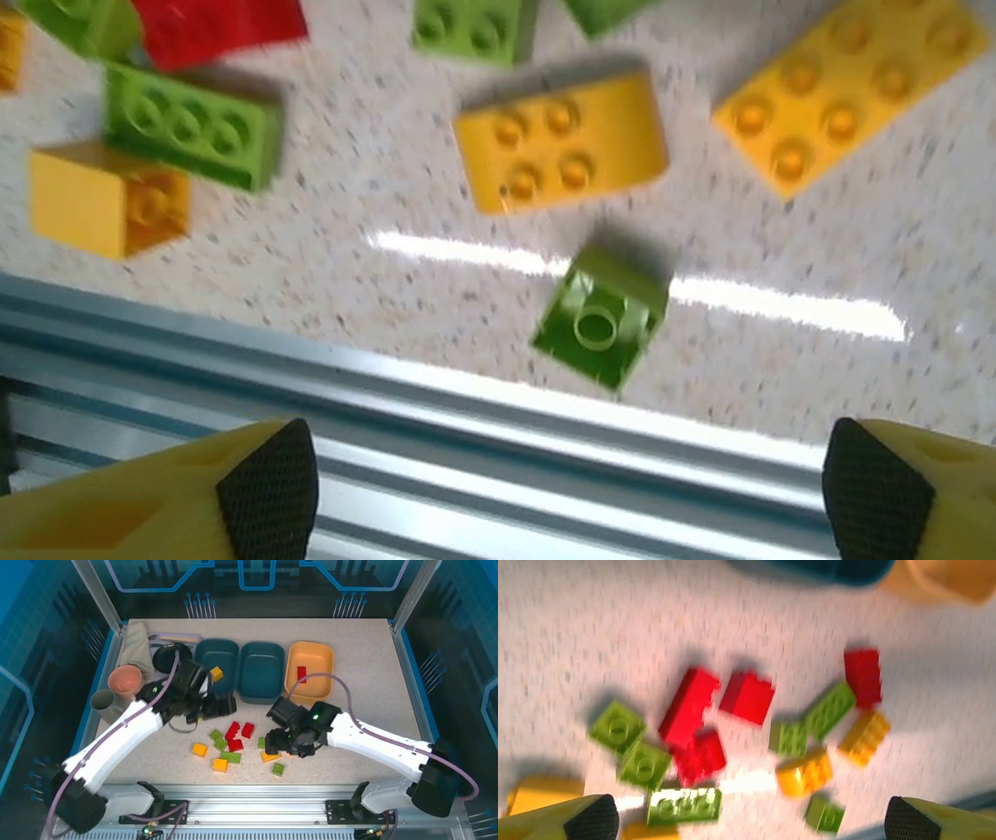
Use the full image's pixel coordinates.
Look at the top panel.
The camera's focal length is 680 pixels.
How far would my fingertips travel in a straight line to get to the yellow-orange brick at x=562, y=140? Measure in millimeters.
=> about 114 mm
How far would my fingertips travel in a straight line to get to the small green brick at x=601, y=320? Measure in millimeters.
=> about 114 mm
